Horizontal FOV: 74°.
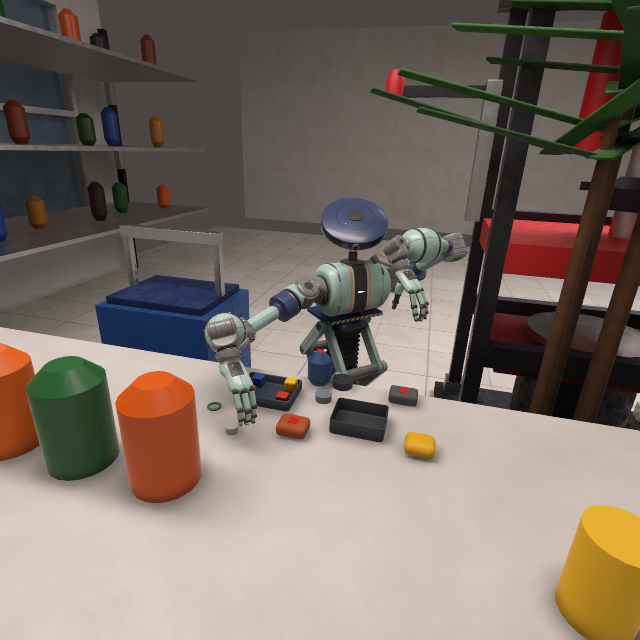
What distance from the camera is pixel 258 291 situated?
207.11 inches

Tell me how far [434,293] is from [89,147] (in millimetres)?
4045

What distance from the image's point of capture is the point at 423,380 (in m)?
3.337

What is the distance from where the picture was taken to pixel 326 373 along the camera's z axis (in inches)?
53.63

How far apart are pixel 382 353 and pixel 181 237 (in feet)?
7.071

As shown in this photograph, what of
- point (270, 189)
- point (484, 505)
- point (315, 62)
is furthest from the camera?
point (270, 189)

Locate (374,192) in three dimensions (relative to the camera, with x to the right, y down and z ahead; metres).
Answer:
(1.255, -2.936, 9.676)

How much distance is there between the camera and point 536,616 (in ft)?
2.345

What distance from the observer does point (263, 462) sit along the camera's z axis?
1.042 m

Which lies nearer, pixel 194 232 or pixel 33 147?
pixel 194 232

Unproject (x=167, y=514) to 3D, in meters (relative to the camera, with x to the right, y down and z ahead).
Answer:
(-0.322, 0.410, 0.887)

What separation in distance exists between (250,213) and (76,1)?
6.015 m

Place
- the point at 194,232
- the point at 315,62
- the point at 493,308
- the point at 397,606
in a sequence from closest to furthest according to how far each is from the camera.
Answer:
the point at 397,606 < the point at 493,308 < the point at 194,232 < the point at 315,62

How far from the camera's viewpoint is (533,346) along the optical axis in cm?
204.2

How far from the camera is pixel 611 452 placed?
44.14 inches

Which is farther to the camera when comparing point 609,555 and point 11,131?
point 11,131

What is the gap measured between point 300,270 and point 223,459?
529.4 centimetres

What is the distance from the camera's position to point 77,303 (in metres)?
4.668

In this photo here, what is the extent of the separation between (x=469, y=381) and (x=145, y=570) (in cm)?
173.9

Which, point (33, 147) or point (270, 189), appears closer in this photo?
point (33, 147)

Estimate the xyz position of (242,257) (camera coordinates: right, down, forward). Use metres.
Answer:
(-1.263, -1.018, 6.846)

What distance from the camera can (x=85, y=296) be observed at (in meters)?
4.886

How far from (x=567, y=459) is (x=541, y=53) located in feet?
4.808
